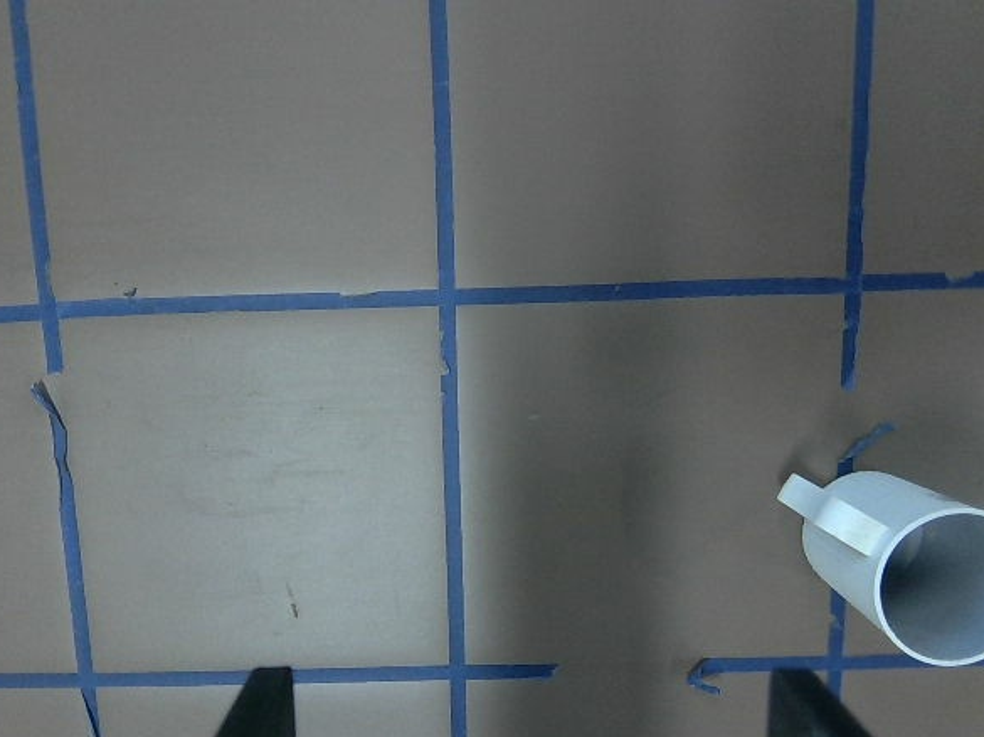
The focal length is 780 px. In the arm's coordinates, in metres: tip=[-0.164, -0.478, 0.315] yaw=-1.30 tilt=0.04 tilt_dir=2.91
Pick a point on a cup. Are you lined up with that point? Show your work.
Cup: at (910, 556)
Spot straight below the gripper: (496, 427)
Gap right in the image: about 0.254 m
Gap up in the image: about -0.081 m
Image right, in the arm's axes = (cos(yaw), sin(yaw)) = (cos(-1.30), sin(-1.30)) = (0.267, -0.964)
Image up, in the arm's axes = (-sin(yaw), cos(yaw)) = (0.964, 0.267)
Move = gap right * image right + gap up * image up = 0.254 * (0.267, -0.964) + (-0.081) * (0.964, 0.267) = (-0.010, -0.266) m
Goal = tip + move = (-0.164, -0.478) + (-0.010, -0.266) = (-0.174, -0.744) m
Length of the move = sqrt((-0.010)^2 + (-0.266)^2) = 0.266 m
Lined up (within 0.02 m)? 0.266 >= 0.02, so no
